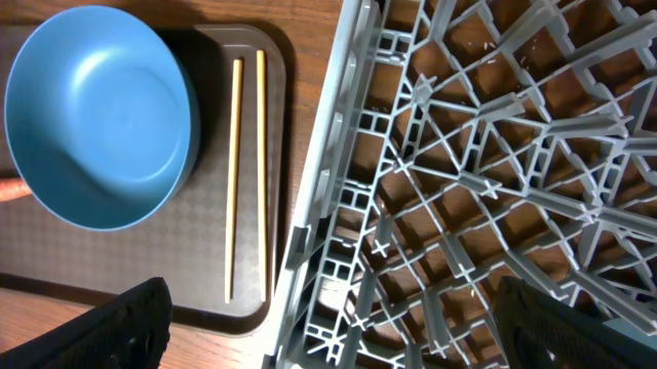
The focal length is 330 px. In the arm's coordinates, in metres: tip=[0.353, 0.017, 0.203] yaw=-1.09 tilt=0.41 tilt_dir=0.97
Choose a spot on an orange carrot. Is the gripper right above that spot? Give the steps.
Orange carrot: at (14, 189)
Spot straight below the gripper: (371, 207)
Error right in the picture ~ -0.388 m
Error up in the picture ~ 0.006 m
Picture right, in the arm's axes = (cos(yaw), sin(yaw)) = (cos(-1.09), sin(-1.09)) = (0.462, -0.887)
Picture up, in the arm's axes = (-sin(yaw), cos(yaw)) = (0.887, 0.462)
Move = error right * picture right + error up * picture up = -0.388 * (0.462, -0.887) + 0.006 * (0.887, 0.462) = (-0.174, 0.347) m
Target = tip + move = (0.353, 0.017) + (-0.174, 0.347) = (0.179, 0.364) m
Length of the move = sqrt((-0.174)**2 + 0.347**2) = 0.388 m
Lined up (within 0.02 m)? 0.388 >= 0.02, so no
